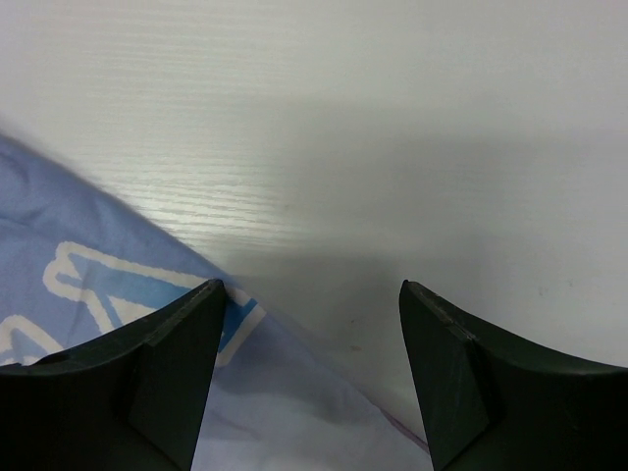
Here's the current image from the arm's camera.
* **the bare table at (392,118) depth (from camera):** 15.0cm
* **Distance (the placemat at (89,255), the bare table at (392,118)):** 12.8cm
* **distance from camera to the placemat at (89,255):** 14.7cm
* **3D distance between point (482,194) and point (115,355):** 13.8cm
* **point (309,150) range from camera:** 14.9cm
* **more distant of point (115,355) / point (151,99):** point (151,99)
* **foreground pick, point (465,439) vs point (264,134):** point (465,439)
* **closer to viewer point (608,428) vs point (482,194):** point (608,428)
